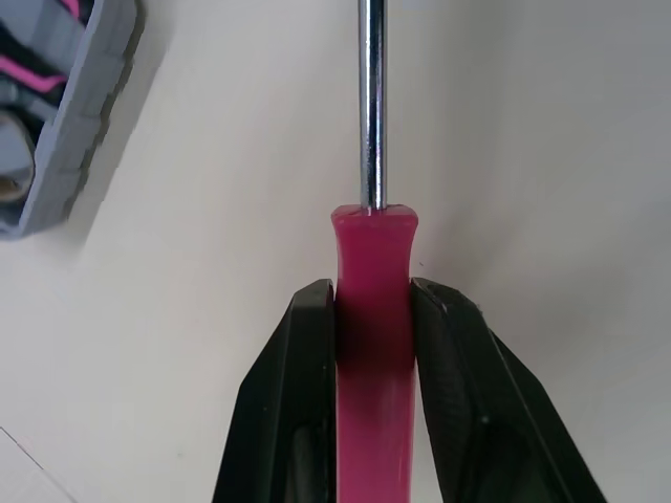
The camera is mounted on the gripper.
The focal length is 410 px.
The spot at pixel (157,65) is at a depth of 15.6 centimetres.
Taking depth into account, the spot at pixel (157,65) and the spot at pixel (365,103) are 10.9 centimetres apart.
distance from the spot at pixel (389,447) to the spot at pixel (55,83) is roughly 16.9 centimetres
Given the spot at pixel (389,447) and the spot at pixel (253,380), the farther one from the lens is the spot at pixel (389,447).
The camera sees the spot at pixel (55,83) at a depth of 15.2 centimetres.
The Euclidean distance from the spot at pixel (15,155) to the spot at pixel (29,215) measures 2.9 centimetres.
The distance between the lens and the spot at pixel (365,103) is 8.6 centimetres.
